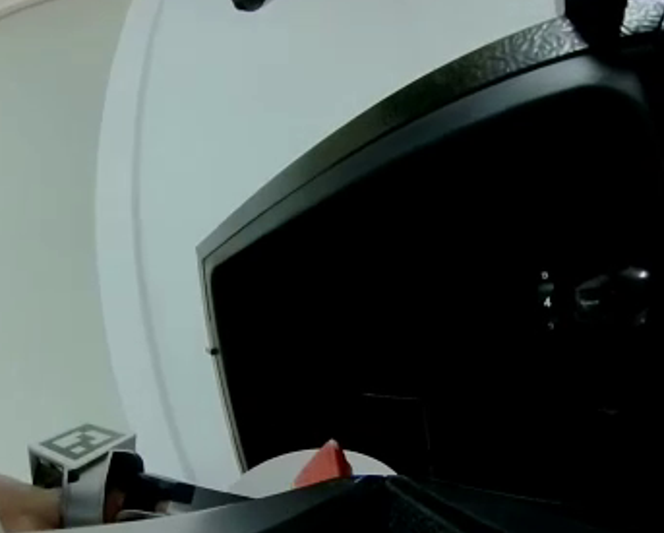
depth of pixel 184,283 - 64.7 centimeters
pixel 264,475 camera depth - 20.6 centimeters
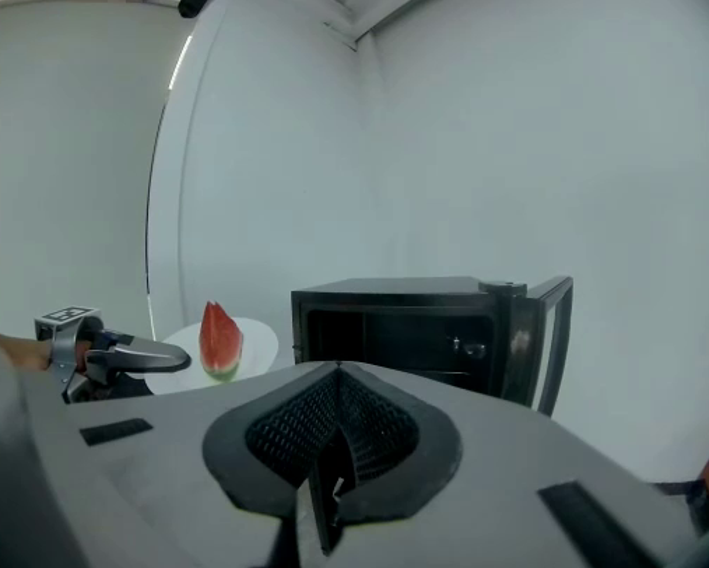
depth of pixel 164,248 - 47.9 centimeters
pixel 169,259 camera depth - 48.6 centimeters
